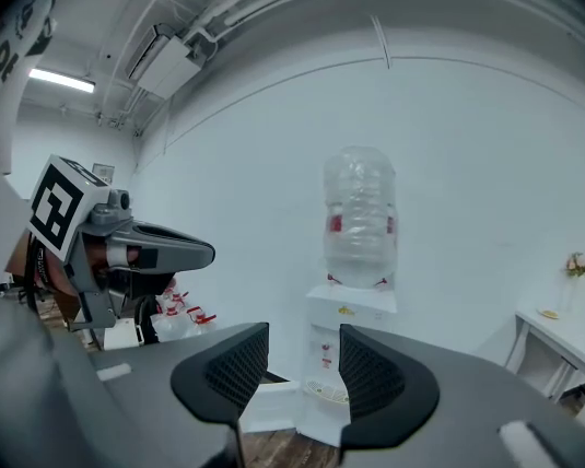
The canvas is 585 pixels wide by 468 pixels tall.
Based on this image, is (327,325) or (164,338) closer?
(327,325)

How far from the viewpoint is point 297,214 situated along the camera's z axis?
87.7 centimetres

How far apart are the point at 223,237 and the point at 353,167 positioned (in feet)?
3.25

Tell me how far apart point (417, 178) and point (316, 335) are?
2.547 ft

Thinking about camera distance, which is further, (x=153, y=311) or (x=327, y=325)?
(x=153, y=311)

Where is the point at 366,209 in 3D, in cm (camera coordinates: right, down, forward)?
(23.1, -7.9, 48.7)

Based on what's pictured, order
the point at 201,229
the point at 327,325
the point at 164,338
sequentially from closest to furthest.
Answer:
the point at 327,325, the point at 164,338, the point at 201,229

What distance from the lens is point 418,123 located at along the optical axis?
23.29 inches

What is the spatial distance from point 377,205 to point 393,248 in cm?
16.7

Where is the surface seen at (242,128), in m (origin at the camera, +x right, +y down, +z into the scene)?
(-0.384, -0.799, 1.130)

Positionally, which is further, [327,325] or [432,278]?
[432,278]

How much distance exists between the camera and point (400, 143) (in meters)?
0.64

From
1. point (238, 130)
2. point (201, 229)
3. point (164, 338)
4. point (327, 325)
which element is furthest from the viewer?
point (201, 229)

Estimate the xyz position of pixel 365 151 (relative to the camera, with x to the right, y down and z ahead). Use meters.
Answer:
(0.240, -0.280, 0.497)

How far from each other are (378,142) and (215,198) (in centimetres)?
114.7

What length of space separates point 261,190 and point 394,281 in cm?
87.4

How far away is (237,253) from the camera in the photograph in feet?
3.57

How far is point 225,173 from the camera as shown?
3.871 feet

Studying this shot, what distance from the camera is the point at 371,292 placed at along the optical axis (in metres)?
0.52

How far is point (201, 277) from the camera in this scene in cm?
130.0

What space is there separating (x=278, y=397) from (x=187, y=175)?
6.216 feet

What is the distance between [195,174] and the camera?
141.2 centimetres

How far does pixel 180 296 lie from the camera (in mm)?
1168
